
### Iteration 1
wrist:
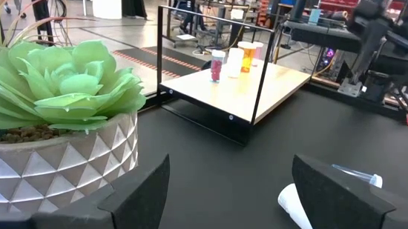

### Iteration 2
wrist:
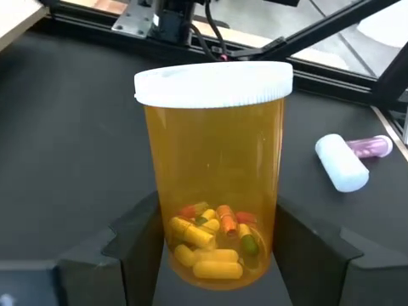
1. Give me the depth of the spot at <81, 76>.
32.7 cm, roughly.
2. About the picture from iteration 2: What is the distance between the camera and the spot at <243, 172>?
It's about 7.5 cm away.
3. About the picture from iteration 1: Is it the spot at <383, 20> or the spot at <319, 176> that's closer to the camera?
The closer one is the spot at <319, 176>.
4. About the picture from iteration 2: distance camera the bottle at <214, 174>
7.4 cm.
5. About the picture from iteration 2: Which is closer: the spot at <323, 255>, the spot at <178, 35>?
That's the spot at <323, 255>.
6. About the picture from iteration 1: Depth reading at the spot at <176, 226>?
About 22.7 cm from the camera.
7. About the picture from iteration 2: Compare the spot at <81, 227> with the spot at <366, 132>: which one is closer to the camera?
The spot at <81, 227>, by the look of it.
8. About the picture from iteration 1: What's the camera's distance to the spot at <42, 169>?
12.8 cm from the camera.
